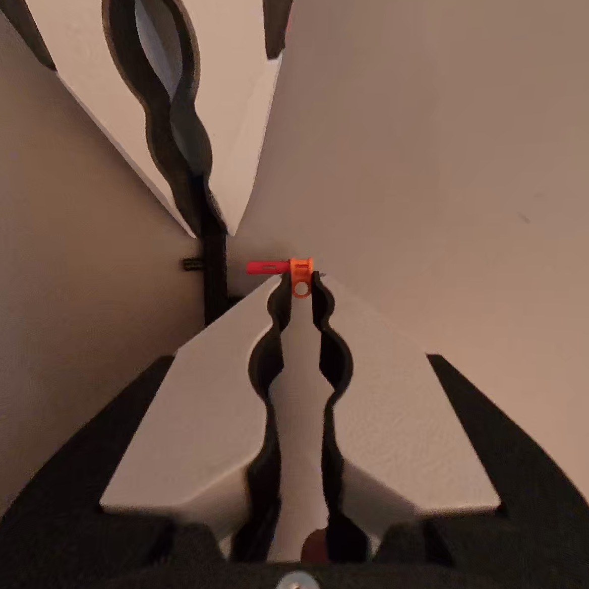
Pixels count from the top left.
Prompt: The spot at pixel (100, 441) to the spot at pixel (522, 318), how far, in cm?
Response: 17.3cm

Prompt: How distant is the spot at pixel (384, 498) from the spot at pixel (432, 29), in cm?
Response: 19.5cm

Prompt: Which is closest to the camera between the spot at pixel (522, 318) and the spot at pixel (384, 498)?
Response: the spot at pixel (384, 498)

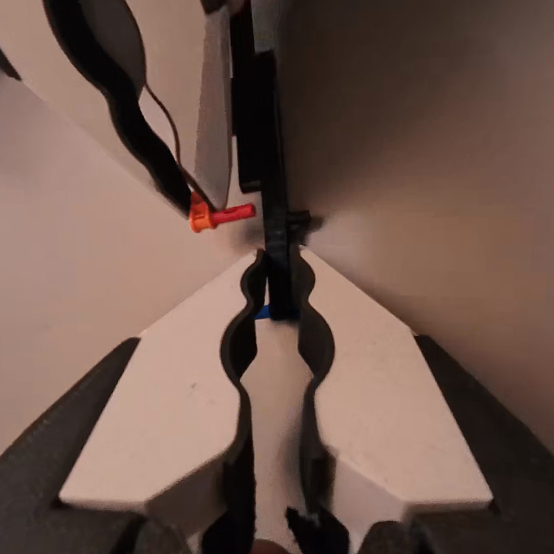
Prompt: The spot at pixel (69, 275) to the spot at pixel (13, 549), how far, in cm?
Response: 18.1cm

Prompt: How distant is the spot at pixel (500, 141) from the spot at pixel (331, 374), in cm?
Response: 9.6cm

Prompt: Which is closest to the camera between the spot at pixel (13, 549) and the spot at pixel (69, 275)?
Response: the spot at pixel (13, 549)

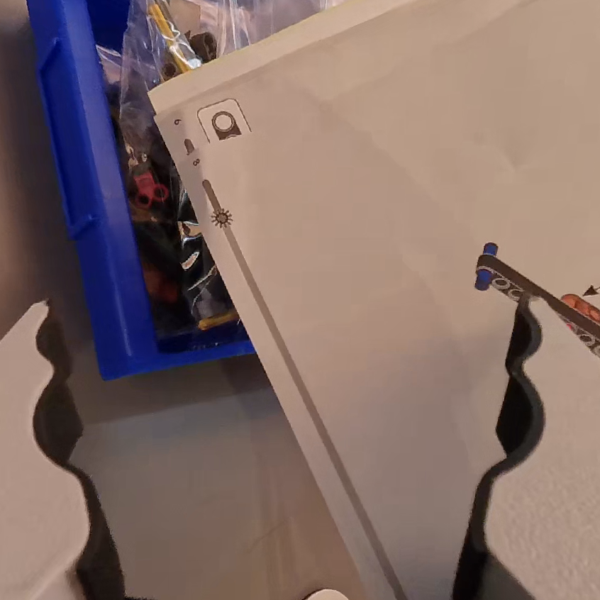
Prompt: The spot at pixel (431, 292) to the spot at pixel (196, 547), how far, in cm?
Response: 18.9cm

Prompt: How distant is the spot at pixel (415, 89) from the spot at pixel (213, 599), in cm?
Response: 24.4cm

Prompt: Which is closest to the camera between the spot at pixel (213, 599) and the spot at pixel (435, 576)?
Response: the spot at pixel (435, 576)

